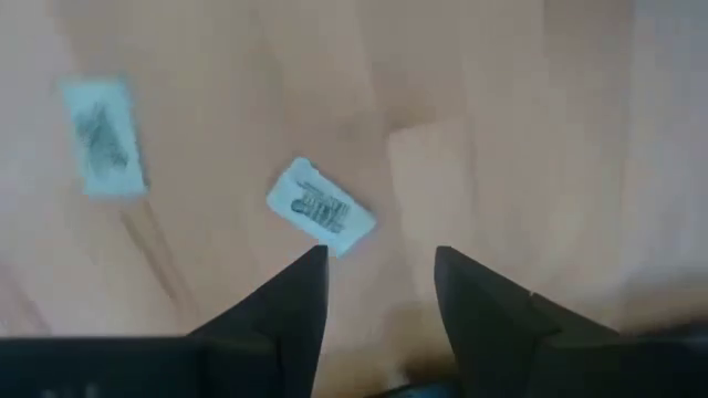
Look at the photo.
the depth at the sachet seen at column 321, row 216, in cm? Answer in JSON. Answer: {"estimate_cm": 20}
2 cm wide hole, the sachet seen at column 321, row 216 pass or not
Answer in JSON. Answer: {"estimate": false}
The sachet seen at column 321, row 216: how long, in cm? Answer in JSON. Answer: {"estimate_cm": 6}
